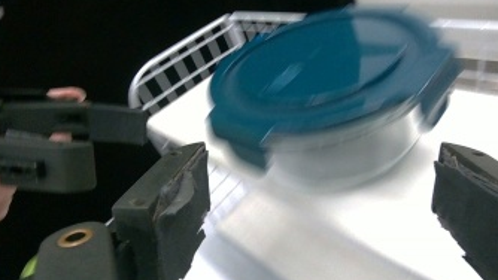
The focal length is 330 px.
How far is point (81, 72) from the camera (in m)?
1.013
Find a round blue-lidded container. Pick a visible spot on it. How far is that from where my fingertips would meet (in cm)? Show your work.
Where the fingertips would meet: at (318, 163), depth ≈ 11.2 cm
Round blue-lidded container: at (330, 91), depth ≈ 17.3 cm
Ahead = object depth − fingertip depth = 17.3 − 11.2 = 6.1 cm
Right of the fingertips ≈ 1.1 cm
Down from the fingertips ≈ -3.5 cm
Straight-line distance = √(ahead² + right² + down²) = √(6.1² + 1.1² + (-3.5)²) = 7.1 cm
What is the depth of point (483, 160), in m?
0.085
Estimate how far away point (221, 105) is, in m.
0.198
